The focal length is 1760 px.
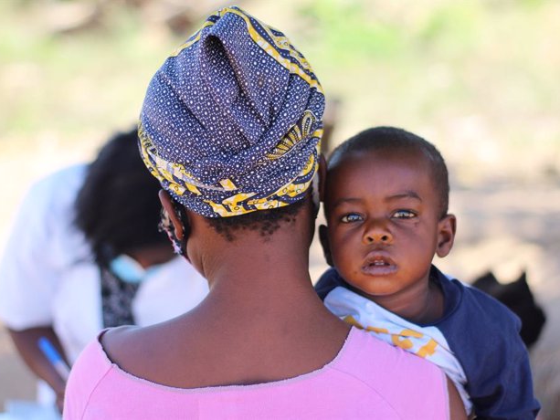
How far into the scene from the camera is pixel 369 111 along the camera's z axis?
926 inches

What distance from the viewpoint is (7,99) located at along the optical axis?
80.5 feet

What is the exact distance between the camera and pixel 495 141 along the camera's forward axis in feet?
70.1

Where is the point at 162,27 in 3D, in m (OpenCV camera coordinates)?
(-2.06, -3.19, 30.70)

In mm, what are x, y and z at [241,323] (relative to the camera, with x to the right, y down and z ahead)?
(-67, 198, 3059)

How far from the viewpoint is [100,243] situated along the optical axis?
5.25 metres

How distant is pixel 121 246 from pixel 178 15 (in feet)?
84.3

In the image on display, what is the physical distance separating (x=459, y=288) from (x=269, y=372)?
883 mm

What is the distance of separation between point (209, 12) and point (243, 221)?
27.1 meters

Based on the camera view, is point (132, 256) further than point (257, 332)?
Yes

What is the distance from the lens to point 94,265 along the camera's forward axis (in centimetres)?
542

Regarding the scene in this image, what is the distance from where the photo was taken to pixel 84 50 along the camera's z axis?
28924 mm

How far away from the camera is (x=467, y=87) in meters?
24.7

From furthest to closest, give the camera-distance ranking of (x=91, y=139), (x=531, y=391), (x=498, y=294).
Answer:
(x=91, y=139)
(x=498, y=294)
(x=531, y=391)

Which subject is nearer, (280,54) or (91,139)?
(280,54)

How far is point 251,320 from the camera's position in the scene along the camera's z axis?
3.06 m

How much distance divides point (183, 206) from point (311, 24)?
26.3 m

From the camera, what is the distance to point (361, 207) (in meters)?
3.64

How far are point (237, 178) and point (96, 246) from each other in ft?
7.79

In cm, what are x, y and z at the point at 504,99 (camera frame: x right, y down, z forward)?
(306, -150, 2387)

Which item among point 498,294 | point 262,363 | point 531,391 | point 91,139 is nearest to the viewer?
point 262,363

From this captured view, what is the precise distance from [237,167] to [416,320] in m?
0.91

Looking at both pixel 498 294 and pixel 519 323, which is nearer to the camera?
pixel 519 323
